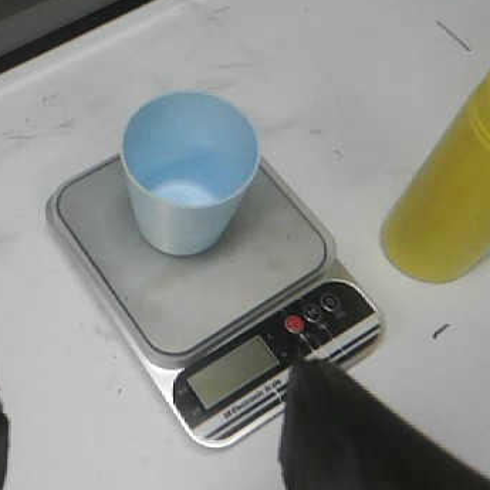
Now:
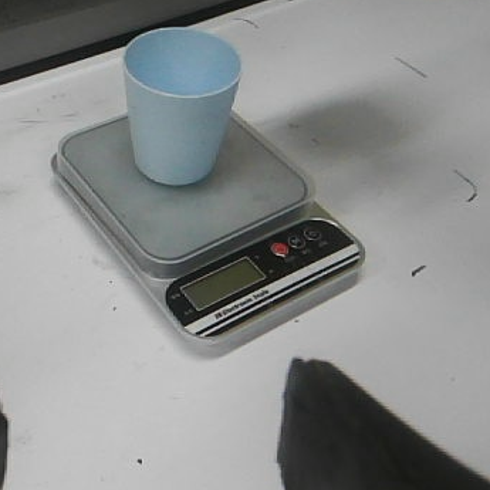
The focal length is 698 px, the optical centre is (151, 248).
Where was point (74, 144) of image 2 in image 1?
[70, 194]
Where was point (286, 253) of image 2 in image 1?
[301, 329]
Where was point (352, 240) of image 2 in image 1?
[373, 309]
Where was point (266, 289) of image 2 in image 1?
[278, 378]
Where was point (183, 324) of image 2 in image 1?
[191, 426]
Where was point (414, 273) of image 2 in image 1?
[435, 335]
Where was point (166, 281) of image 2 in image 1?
[173, 373]
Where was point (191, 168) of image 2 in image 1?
[199, 242]
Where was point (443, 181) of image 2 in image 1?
hidden
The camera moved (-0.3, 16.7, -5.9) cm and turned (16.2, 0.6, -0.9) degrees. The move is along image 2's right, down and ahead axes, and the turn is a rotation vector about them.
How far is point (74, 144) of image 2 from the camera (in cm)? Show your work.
Match in image 1: (70, 194)
Lens distortion: small
Without the rotation = (70, 194) rotated by (-16.2, -0.6, 0.9) degrees = (60, 392)
Parallax in y = 392 − 144 = 248 px
Pixels from centre = 392 − 248 = 144 px
Depth = (focal length × move down − pixels from centre × move ahead) / parallax = (698 × 16.7 − 144 × (-5.9)) / 248 = (11656.6 − (-849.6)) / 248 = 12506.2 / 248 = 50.4 cm
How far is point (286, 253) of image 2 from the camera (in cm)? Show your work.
Match in image 1: (301, 329)
Lens distortion: small
Without the rotation = (301, 329) rotated by (-16.2, -0.6, 0.9) degrees = (302, 544)
Parallax in y = 544 − 253 = 291 px
Pixels from centre = 544 − 248 = 296 px
Depth = (focal length × move down − pixels from centre × move ahead) / parallax = (698 × 16.7 − 296 × (-5.9)) / 291 = (11656.6 − (-1746.4)) / 291 = 13403 / 291 = 46.1 cm
